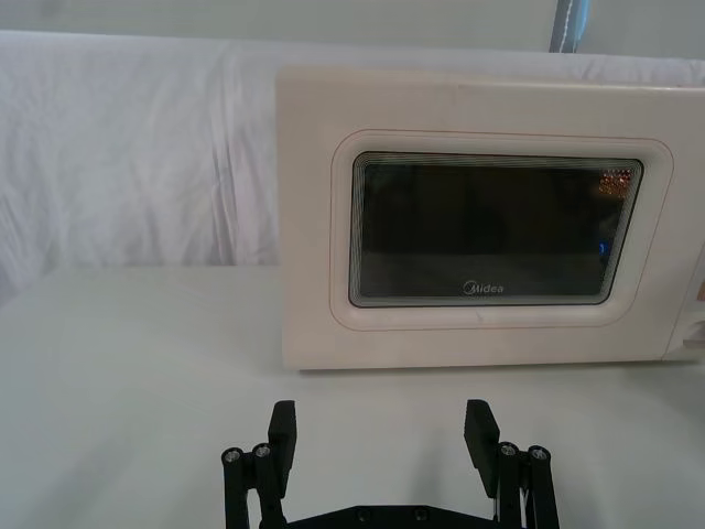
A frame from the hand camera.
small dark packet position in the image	Not visible.
viewer distance to point (x=354, y=160) (centimeters)	30.8
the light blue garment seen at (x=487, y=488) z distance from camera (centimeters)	Light blue garment not visible.
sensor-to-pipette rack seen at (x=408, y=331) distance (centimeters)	Not found.
point (x=325, y=455) distance from lens (centimeters)	31.7
range to the door seen at (x=486, y=319) (centimeters)	37.6
